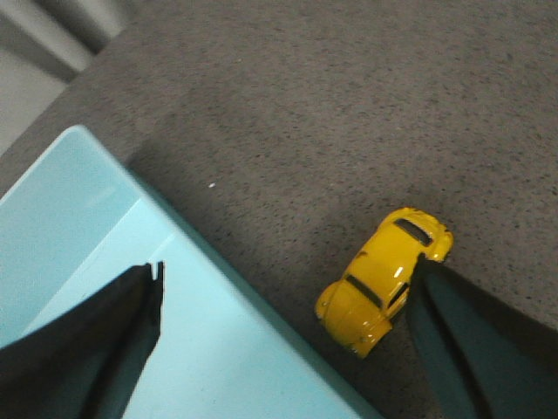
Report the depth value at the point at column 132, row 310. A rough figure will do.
9 centimetres
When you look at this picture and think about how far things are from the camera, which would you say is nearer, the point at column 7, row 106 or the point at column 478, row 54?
the point at column 478, row 54
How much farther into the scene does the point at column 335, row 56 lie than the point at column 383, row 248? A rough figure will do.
12 centimetres
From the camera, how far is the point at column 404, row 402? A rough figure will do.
27 centimetres
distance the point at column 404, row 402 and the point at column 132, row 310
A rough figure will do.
24 centimetres
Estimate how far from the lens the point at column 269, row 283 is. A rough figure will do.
33 centimetres
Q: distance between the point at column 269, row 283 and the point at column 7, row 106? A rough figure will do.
36 centimetres
